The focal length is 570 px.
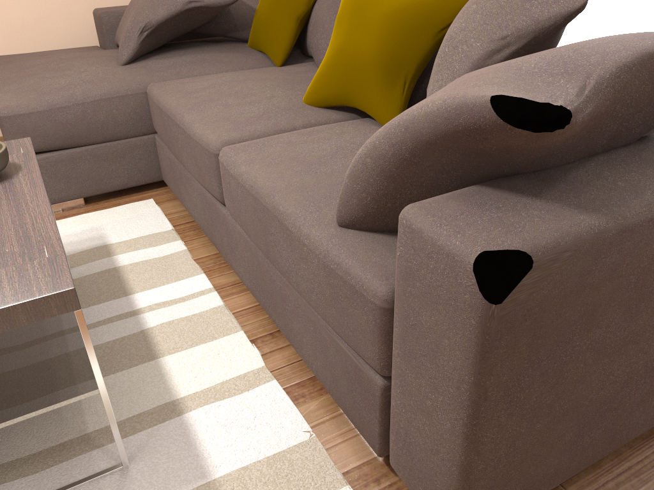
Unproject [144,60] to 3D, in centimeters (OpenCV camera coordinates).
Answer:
(-95, -96, 296)

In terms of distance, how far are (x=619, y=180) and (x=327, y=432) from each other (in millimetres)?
953

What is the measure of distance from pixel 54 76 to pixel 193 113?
3.27 feet

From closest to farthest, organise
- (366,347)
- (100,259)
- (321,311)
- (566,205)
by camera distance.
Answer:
(566,205) < (366,347) < (321,311) < (100,259)

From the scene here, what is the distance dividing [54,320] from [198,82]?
142 centimetres

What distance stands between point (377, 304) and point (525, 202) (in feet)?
1.18

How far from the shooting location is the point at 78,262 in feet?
7.62

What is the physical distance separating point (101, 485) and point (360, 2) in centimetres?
171

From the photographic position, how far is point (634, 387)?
125 centimetres

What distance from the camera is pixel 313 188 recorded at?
5.10ft

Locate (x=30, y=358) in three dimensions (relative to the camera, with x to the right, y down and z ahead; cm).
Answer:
(-74, 29, 142)

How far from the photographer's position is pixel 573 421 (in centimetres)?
117

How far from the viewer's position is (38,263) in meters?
1.26

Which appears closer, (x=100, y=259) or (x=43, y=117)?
(x=100, y=259)

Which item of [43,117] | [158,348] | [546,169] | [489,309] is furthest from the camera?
[43,117]

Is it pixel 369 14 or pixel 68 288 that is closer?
pixel 68 288

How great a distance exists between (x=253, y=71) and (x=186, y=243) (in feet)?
3.10

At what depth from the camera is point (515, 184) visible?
3.51 feet

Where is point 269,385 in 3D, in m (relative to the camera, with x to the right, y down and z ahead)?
(-0.17, 0.42, 1.69)

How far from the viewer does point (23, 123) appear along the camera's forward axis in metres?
2.49

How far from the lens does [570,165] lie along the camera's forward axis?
114cm

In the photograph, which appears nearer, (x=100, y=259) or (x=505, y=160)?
(x=505, y=160)

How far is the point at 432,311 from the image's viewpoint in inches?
39.1
